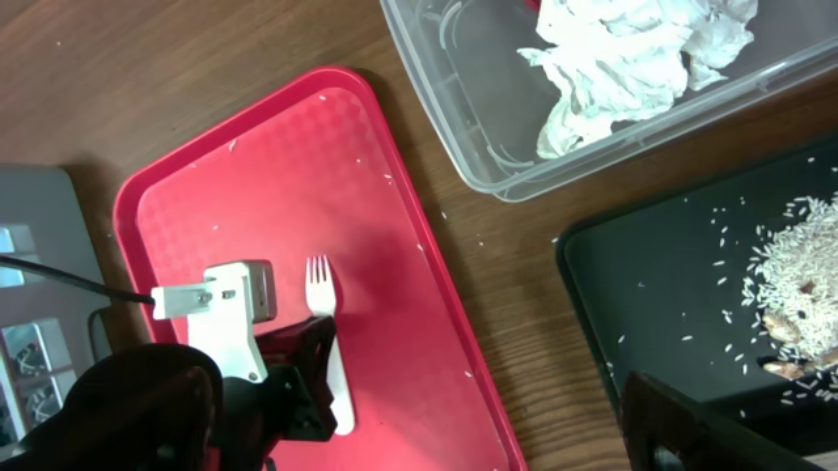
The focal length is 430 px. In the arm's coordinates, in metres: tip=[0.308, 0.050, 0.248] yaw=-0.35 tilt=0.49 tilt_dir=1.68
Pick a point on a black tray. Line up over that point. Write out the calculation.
Black tray: pixel (638, 254)
Spot straight below the gripper: (489, 278)
Offset right in the image ≈ 0.111 m
Offset up in the image ≈ 0.021 m
Image right, in the arm's axes = (cos(yaw), sin(yaw)) = (cos(-0.35), sin(-0.35)) = (0.939, -0.343)
Image up, in the arm's axes = (-sin(yaw), cos(yaw)) = (0.343, 0.939)
Move = offset right * image right + offset up * image up = 0.111 * (0.939, -0.343) + 0.021 * (0.343, 0.939) = (0.111, -0.018) m
Target = tip + move = (0.308, 0.050) + (0.111, -0.018) = (0.419, 0.032) m
Length of the move = sqrt(0.111^2 + (-0.018)^2) = 0.112 m
Lined up already (within 0.02 m)? 0.112 >= 0.02, so no
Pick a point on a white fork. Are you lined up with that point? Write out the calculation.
White fork: pixel (321, 298)
Spot straight below the gripper: (489, 278)
Offset right in the image ≈ -0.142 m
Offset up in the image ≈ -0.021 m
Image right, in the arm's axes = (cos(yaw), sin(yaw)) = (cos(-0.35), sin(-0.35)) = (0.939, -0.343)
Image up, in the arm's axes = (-sin(yaw), cos(yaw)) = (0.343, 0.939)
Move = offset right * image right + offset up * image up = -0.142 * (0.939, -0.343) + (-0.021) * (0.343, 0.939) = (-0.141, 0.029) m
Target = tip + move = (0.308, 0.050) + (-0.141, 0.029) = (0.167, 0.079) m
Length of the move = sqrt((-0.141)^2 + 0.029^2) = 0.144 m
Lined up (within 0.02 m)? 0.144 >= 0.02, so no
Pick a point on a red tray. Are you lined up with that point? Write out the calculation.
Red tray: pixel (283, 190)
Spot straight below the gripper: (489, 278)
Offset right in the image ≈ -0.187 m
Offset up in the image ≈ 0.075 m
Image right, in the arm's axes = (cos(yaw), sin(yaw)) = (cos(-0.35), sin(-0.35)) = (0.939, -0.343)
Image up, in the arm's axes = (-sin(yaw), cos(yaw)) = (0.343, 0.939)
Move = offset right * image right + offset up * image up = -0.187 * (0.939, -0.343) + 0.075 * (0.343, 0.939) = (-0.150, 0.135) m
Target = tip + move = (0.308, 0.050) + (-0.150, 0.135) = (0.158, 0.185) m
Length of the move = sqrt((-0.150)^2 + 0.135^2) = 0.202 m
Lined up (within 0.02 m)? 0.202 >= 0.02, so no
